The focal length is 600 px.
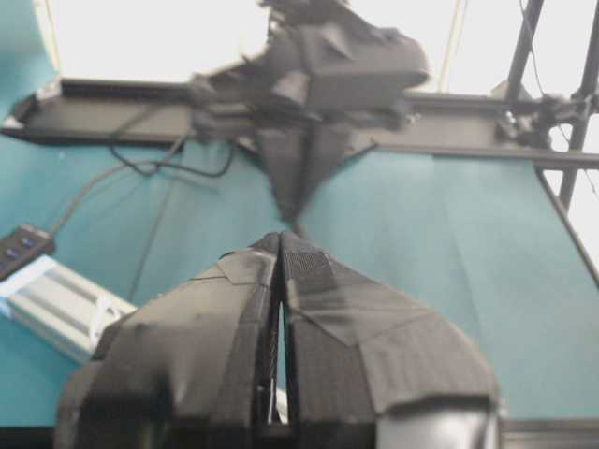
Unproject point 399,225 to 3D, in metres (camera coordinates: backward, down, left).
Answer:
(-0.669, 0.005, -0.125)

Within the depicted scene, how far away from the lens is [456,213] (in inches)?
27.20

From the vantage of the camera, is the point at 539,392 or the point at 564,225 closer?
the point at 539,392

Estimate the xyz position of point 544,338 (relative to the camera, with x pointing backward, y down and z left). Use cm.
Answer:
(-54.4, 10.7, -23.4)

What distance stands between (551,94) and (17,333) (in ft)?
2.384

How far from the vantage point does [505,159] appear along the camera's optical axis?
792 millimetres

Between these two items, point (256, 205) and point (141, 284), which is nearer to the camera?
point (141, 284)

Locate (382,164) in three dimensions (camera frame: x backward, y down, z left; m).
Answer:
(-0.771, -0.074, -0.122)

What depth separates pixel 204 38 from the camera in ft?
4.190

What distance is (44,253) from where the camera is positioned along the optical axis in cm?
60.2

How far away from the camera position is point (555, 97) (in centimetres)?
81.6

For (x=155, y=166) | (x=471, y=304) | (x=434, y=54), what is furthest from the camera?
(x=434, y=54)

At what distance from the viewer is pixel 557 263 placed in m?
0.628

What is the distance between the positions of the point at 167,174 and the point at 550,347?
0.468 m

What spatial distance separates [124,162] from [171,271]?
223mm

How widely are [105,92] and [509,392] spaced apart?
2.338 ft

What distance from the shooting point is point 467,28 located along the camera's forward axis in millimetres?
1292

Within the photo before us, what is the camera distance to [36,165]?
748 mm

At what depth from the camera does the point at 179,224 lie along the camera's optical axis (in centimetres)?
65.8

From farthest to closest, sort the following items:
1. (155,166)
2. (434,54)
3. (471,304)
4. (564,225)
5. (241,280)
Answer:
(434,54), (155,166), (564,225), (471,304), (241,280)

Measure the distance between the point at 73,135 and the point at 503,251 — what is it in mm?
560

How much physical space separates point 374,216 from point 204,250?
19.8cm

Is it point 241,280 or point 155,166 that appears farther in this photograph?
point 155,166
